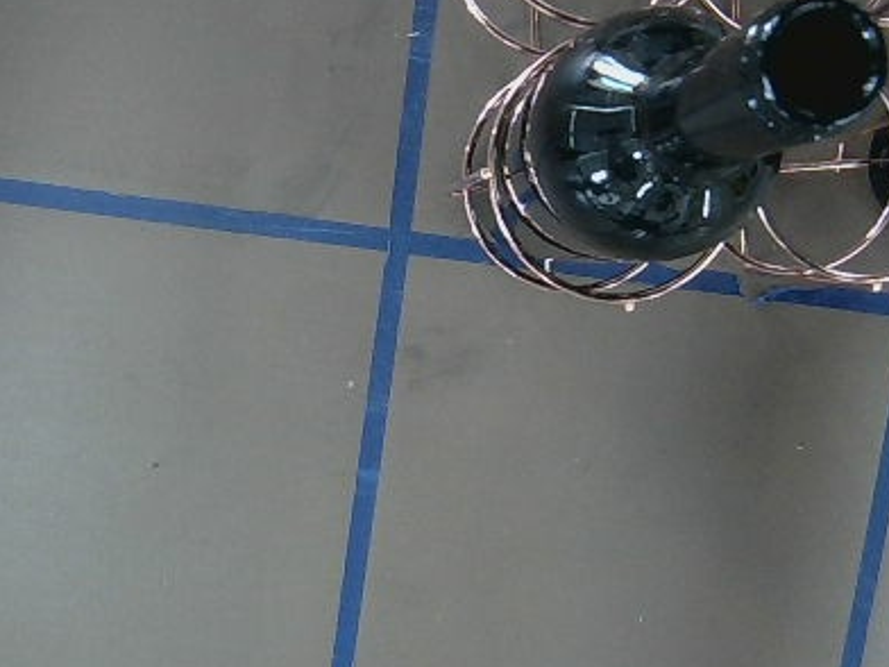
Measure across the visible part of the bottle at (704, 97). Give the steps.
True size: about 6.2 cm
Edges: (698, 15), (717, 243)
Size in pixels = sqrt((717 - 698)^2 + (243 - 15)^2) = 229 px
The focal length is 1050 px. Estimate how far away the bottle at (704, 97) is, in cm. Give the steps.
Depth = focal length * true size / size in pixels = 1050 * 6.2 / 229 = 28.4 cm
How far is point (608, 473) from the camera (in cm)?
47.2
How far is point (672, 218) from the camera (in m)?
0.289
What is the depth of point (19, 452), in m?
0.451
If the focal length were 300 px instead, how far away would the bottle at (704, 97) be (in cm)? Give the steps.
Depth = focal length * true size / size in pixels = 300 * 6.2 / 229 = 8.1 cm
